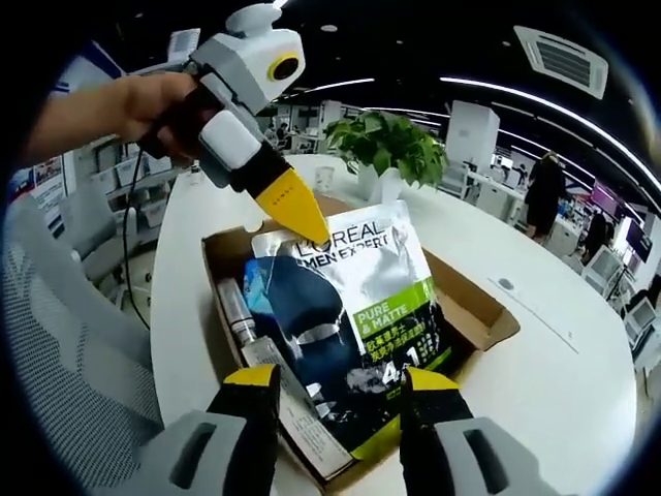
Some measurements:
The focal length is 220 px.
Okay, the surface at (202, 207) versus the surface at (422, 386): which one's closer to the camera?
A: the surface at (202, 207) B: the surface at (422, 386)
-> B
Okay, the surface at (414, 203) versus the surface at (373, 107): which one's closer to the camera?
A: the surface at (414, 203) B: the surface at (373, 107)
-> A
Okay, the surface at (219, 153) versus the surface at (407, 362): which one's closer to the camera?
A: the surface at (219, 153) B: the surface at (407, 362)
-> A
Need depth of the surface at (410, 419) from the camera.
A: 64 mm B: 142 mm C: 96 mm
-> A
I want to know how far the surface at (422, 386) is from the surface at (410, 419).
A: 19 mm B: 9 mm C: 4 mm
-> A
